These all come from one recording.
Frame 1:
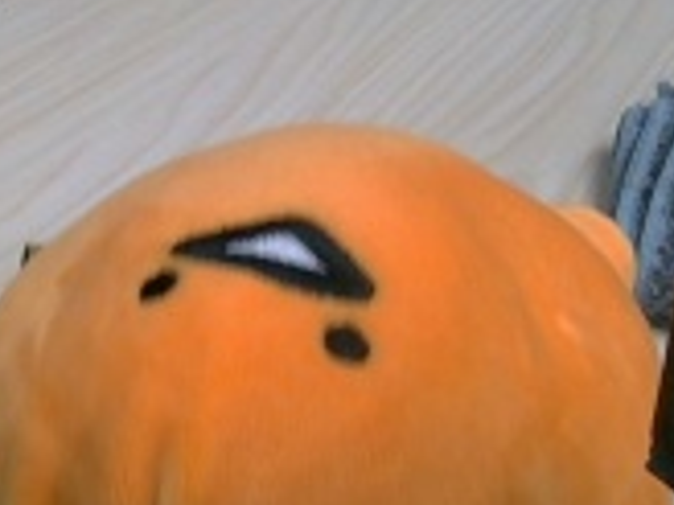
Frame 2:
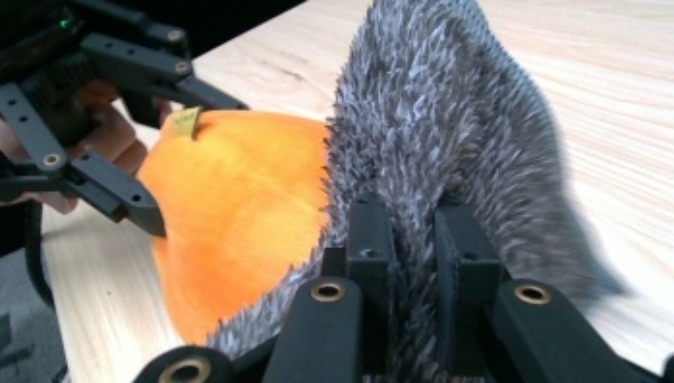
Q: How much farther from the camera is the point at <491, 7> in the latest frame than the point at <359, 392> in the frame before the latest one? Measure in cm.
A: 32.9 cm.
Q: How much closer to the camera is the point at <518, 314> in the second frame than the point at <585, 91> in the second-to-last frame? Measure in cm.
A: 31.9 cm.
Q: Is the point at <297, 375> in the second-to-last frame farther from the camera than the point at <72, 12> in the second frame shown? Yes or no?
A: No.
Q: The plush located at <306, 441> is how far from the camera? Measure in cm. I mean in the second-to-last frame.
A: 10.3 cm.
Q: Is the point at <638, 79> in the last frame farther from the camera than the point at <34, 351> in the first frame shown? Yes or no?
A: Yes.
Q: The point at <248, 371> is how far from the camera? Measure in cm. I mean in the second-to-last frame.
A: 10.5 cm.
